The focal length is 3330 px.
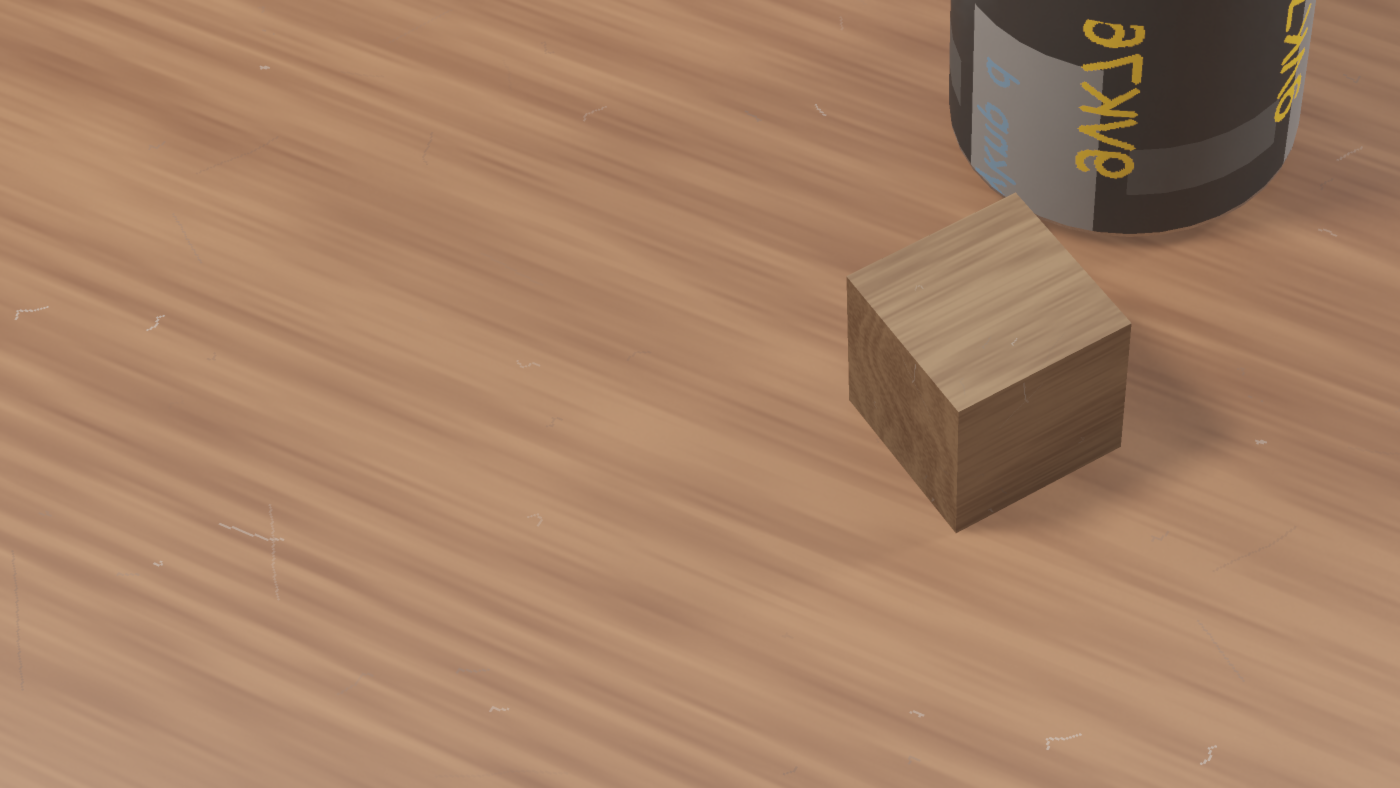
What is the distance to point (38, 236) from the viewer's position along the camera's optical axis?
706mm

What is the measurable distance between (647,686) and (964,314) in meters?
0.093

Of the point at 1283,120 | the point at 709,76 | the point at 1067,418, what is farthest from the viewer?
the point at 709,76

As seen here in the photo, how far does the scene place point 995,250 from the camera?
25.20 inches

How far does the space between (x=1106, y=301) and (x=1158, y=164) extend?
0.049 m

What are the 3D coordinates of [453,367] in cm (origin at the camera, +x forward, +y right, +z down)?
(67.9, -5.0, -0.5)

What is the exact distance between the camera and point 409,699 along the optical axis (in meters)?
0.630

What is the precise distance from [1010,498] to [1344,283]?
0.292 ft

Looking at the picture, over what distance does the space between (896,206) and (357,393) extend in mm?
120

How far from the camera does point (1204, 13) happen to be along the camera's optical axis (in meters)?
0.636

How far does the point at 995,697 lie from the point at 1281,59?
0.142 metres

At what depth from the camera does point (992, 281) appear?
2.085 ft

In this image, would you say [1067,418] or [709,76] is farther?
[709,76]

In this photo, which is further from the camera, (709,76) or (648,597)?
(709,76)

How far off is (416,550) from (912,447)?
0.099m

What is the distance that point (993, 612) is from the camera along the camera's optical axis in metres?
0.636

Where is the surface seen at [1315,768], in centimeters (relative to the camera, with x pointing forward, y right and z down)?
(61.1, 11.3, 6.9)

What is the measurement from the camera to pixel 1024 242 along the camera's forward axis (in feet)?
2.103

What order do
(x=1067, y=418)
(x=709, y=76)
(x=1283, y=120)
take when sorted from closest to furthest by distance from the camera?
1. (x=1067, y=418)
2. (x=1283, y=120)
3. (x=709, y=76)

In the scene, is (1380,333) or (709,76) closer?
(1380,333)

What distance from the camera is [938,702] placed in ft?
2.048

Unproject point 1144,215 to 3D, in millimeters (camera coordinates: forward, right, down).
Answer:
(681, 91, -37)

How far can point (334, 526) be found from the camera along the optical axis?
0.656m
